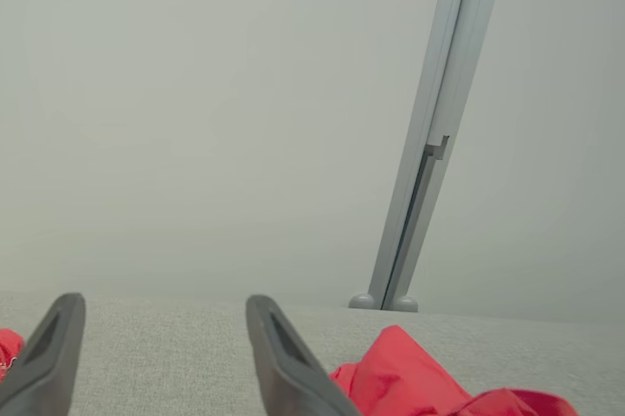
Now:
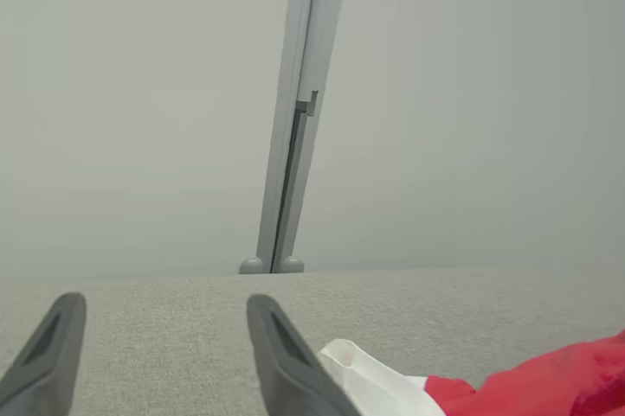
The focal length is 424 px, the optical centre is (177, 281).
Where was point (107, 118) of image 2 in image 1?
[239, 153]
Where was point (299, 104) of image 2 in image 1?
[428, 147]
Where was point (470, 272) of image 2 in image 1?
[610, 330]
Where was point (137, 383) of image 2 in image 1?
hidden
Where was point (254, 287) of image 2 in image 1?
[383, 321]
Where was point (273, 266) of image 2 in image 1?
[384, 304]
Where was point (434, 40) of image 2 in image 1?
[579, 90]
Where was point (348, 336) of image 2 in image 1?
[484, 378]
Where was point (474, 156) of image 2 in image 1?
[617, 210]
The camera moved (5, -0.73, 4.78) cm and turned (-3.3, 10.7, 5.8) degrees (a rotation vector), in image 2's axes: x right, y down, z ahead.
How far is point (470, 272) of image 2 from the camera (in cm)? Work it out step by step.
Match in image 1: (610, 330)
Lens distortion: too large to triangulate
Estimated depth ≈ 44.2 cm
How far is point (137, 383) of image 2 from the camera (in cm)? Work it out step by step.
Match in image 1: hidden, so can't triangulate
Estimated depth ≈ 26.3 cm
